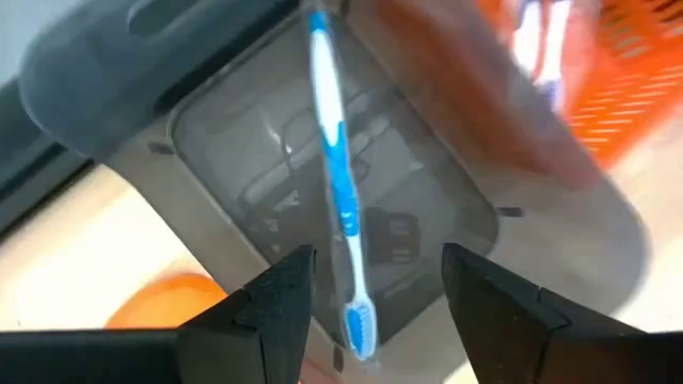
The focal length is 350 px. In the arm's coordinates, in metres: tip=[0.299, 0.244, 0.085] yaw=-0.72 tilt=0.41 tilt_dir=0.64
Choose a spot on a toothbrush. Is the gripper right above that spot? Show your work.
Toothbrush: at (359, 309)
Spot straight below the gripper: (350, 237)
Gap right in the picture: about 0.003 m
Gap up in the picture: about -0.038 m
Picture right, in the arm's axes = (cos(yaw), sin(yaw)) = (cos(-0.72), sin(-0.72)) = (0.752, -0.659)
Picture up, in the arm's axes = (-sin(yaw), cos(yaw)) = (0.659, 0.752)
Move = gap right * picture right + gap up * picture up = 0.003 * (0.752, -0.659) + (-0.038) * (0.659, 0.752) = (-0.023, -0.031) m
New position = tip + move = (0.299, 0.244) + (-0.023, -0.031) = (0.276, 0.213) m
Distance to move = sqrt((-0.023)^2 + (-0.031)^2) = 0.039 m
Lined up (within 0.02 m)? 0.039 >= 0.02, so no
